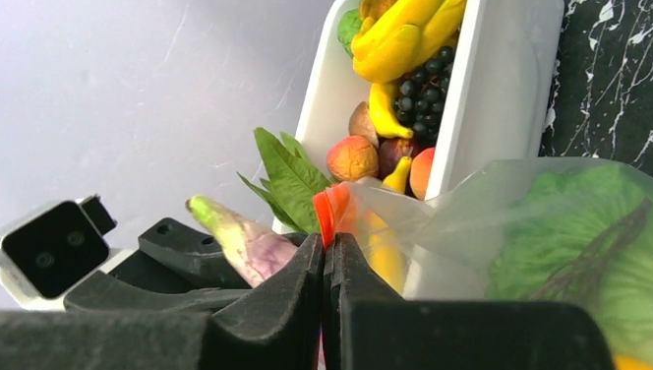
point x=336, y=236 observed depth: 5.5 in.
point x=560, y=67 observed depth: 16.3 in.
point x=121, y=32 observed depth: 24.6 in.
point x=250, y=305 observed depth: 3.4 in.
